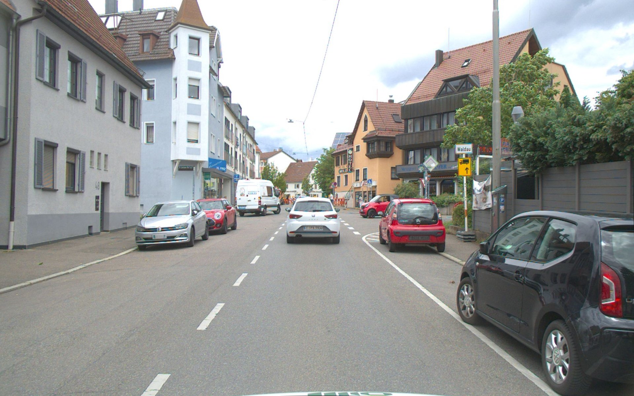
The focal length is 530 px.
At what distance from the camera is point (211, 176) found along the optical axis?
136 feet

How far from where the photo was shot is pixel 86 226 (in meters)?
19.7

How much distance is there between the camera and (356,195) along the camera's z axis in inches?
2484

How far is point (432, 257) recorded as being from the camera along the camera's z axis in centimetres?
1401

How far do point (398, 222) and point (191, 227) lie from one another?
643cm

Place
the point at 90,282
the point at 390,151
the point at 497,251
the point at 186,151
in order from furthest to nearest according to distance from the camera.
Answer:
1. the point at 390,151
2. the point at 186,151
3. the point at 90,282
4. the point at 497,251

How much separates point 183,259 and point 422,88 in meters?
42.5

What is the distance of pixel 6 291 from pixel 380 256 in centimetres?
829

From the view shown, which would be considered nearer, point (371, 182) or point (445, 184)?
point (371, 182)

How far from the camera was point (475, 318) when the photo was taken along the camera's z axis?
6.62 metres

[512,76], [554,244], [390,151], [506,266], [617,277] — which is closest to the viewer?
[617,277]

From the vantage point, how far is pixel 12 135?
15.5 m

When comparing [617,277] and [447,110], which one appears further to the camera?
[447,110]

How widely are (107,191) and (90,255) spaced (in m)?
7.75

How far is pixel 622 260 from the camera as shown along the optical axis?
4.11m

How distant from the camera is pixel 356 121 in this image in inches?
2453

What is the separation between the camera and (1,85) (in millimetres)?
15259

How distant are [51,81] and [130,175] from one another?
756 cm

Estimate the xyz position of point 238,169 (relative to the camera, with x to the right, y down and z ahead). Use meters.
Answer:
(-11.40, -3.31, 72.97)

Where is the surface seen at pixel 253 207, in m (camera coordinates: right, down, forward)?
(-4.97, 0.84, 38.81)

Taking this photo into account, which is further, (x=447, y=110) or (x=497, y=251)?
(x=447, y=110)

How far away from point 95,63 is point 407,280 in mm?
15898

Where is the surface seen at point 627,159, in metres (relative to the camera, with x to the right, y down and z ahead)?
(5.46, -0.60, 9.52)
